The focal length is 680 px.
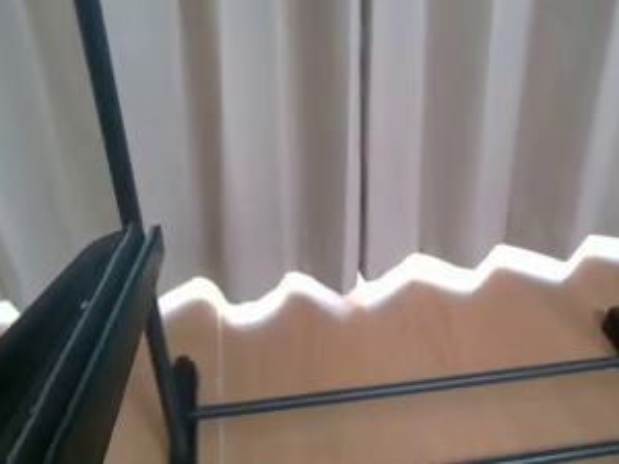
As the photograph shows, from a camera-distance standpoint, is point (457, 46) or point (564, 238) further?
point (564, 238)

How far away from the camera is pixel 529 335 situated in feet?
3.811

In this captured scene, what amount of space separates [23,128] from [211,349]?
45.9 cm

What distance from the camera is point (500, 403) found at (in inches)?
40.84

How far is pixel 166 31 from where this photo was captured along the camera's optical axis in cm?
99.2

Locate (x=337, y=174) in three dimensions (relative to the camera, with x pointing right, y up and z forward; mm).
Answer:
(47, 95, 1118)

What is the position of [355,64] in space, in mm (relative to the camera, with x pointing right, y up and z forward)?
(70, 248, 1014)

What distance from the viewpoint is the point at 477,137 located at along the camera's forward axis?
1127 millimetres

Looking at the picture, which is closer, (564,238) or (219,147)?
(219,147)

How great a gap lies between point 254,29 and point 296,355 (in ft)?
1.739

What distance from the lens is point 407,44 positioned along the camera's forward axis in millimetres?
1047

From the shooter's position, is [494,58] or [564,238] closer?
[494,58]

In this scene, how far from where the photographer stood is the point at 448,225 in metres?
1.239

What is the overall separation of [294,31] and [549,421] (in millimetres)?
709

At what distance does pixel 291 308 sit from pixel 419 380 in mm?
297

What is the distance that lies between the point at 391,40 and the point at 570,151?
39.3cm

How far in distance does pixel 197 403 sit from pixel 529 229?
0.697 metres

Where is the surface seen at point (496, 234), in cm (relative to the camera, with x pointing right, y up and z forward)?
(36.1, -0.4, 128.5)

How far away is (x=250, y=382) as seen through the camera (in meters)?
1.100

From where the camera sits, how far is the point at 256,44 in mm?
1018

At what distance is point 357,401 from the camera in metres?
1.052
